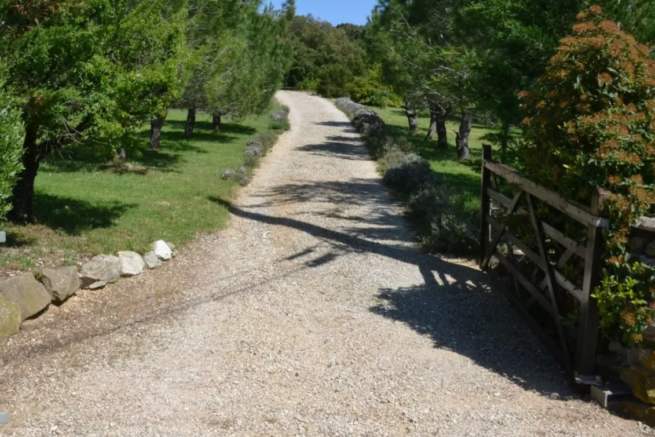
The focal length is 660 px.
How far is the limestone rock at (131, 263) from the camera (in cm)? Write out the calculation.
Endpoints: (120, 263), (145, 263)
True size ≈ 28.4 cm
Size in the image = 145 - 120 = 25 px
Distance = focal length * true size / size in the image = 660 * 28.4 / 25 = 749.8 cm
